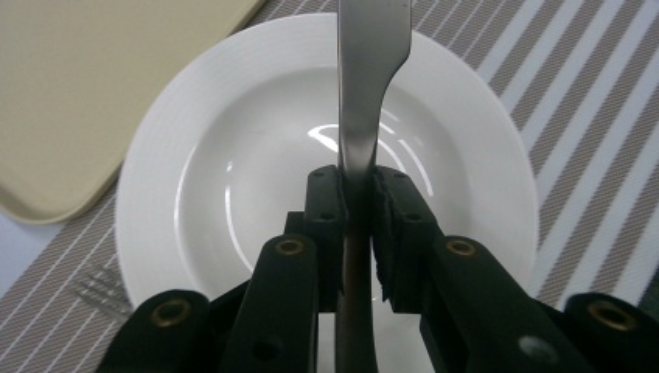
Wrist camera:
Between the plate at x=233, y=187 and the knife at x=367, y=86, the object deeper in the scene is the plate.
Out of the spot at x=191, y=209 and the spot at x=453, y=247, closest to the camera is the spot at x=453, y=247.
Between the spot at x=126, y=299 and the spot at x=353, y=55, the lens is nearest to the spot at x=353, y=55.
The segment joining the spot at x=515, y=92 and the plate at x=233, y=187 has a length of 19.0 cm.
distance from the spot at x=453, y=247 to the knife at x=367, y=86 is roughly 5.9 cm
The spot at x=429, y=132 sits 19.2 cm from the camera.
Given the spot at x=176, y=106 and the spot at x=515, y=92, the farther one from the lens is the spot at x=515, y=92.
